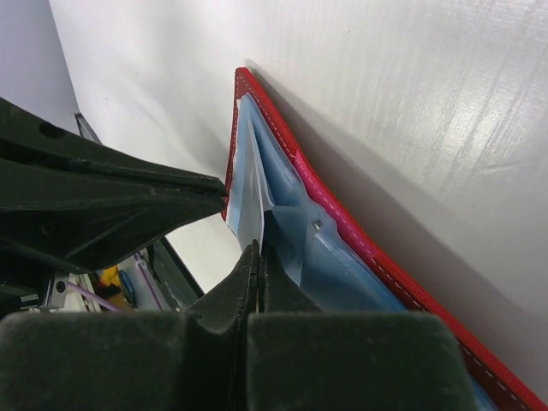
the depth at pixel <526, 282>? 8.3 cm.
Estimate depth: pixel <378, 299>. 9.9 cm.
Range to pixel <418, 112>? 9.1 cm.
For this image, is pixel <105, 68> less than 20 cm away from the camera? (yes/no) No.
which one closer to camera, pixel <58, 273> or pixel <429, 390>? Pixel <429, 390>.
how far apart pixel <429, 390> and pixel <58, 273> 18.5 cm.
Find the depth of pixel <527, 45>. 6.8 cm.
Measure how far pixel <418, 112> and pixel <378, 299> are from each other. 5.4 cm.
